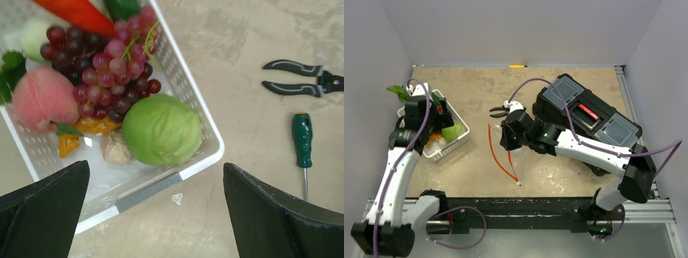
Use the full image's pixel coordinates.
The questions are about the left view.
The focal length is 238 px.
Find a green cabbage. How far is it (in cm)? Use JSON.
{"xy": [162, 129], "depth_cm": 25.8}
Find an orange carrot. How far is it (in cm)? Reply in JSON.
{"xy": [73, 7], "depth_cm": 25.7}
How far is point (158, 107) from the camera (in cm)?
26.8
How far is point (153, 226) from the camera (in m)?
0.349
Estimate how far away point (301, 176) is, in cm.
38.4
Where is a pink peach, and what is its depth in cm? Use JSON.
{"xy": [40, 99], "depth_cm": 25.0}
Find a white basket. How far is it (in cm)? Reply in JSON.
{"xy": [145, 188], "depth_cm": 27.2}
